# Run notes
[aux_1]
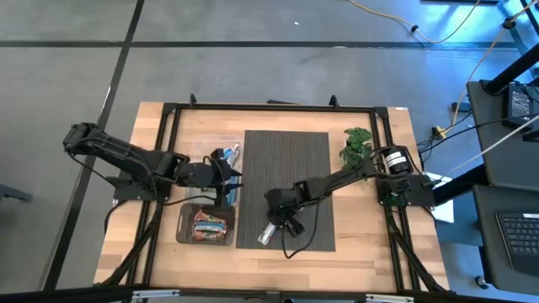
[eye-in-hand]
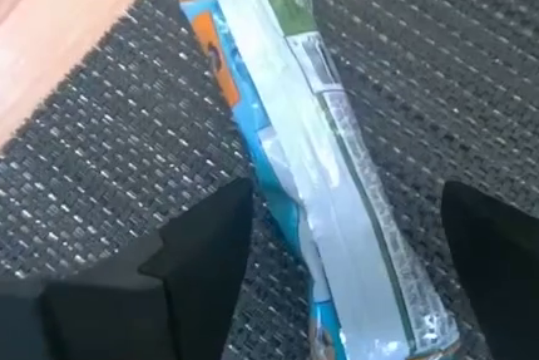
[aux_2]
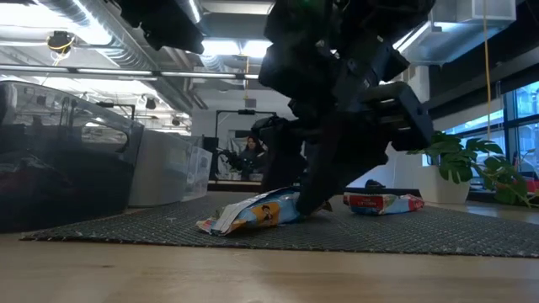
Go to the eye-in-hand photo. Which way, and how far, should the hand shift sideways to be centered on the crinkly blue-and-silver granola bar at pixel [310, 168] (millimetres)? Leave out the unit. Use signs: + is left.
+10
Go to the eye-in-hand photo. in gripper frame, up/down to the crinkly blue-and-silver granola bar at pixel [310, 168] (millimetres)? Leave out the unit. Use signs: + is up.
+17
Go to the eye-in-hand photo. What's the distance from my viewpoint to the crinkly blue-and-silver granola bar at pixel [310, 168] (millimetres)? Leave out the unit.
94
